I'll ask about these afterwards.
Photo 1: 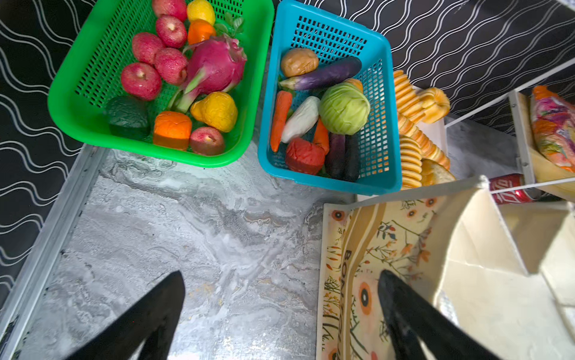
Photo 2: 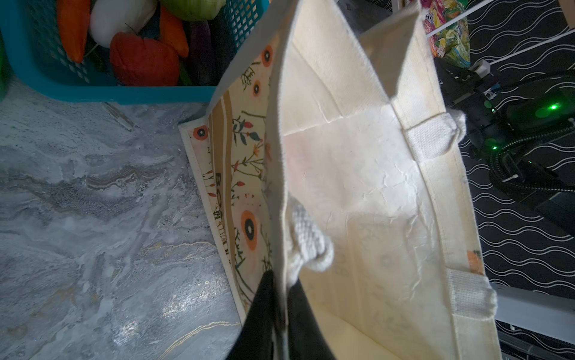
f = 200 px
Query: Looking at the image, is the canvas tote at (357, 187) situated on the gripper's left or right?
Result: My answer: right.
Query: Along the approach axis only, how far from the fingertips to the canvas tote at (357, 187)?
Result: Approx. 145 mm.
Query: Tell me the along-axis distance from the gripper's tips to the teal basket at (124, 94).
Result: 147 mm from the fingertips.
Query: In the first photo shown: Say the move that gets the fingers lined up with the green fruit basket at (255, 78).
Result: Move 42 mm to the left and 62 mm up.
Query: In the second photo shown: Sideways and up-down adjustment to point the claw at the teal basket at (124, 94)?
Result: 152 mm to the left and 60 mm up in the tool frame.
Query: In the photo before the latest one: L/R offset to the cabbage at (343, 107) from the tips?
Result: 118 mm to the right, more or less.
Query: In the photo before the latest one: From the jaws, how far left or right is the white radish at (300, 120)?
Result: Roughly 41 mm to the right for the white radish at (300, 120).
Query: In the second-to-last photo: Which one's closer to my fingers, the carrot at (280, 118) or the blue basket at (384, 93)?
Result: the carrot
